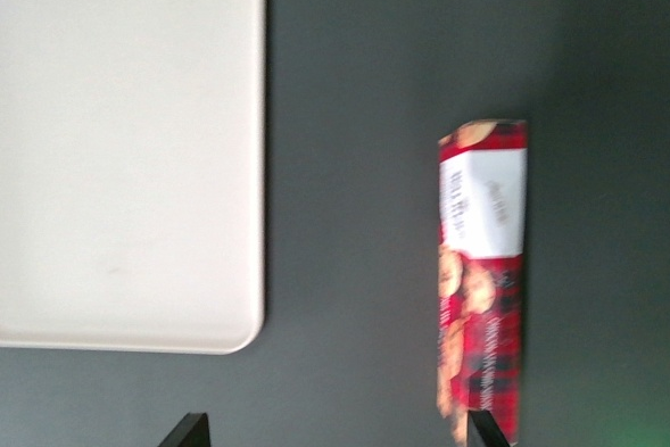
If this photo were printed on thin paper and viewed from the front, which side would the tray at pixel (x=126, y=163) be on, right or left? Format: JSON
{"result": "left"}
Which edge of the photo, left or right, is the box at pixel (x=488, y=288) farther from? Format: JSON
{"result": "left"}
